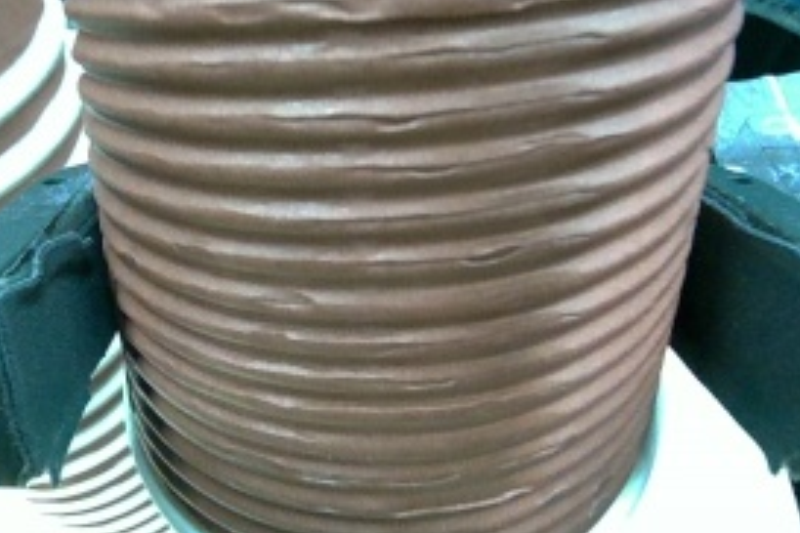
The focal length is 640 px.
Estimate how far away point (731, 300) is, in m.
0.08
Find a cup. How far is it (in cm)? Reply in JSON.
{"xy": [411, 150], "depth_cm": 5.4}
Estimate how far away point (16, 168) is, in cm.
13.9
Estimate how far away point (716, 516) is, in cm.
30.4
